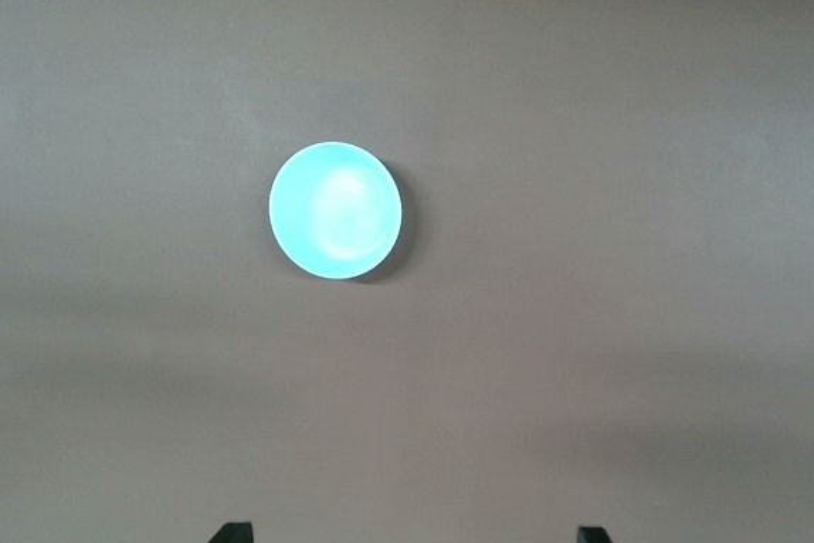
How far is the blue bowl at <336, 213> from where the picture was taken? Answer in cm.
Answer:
52.8 centimeters.
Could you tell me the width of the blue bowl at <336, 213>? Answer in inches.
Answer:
4.8 inches.
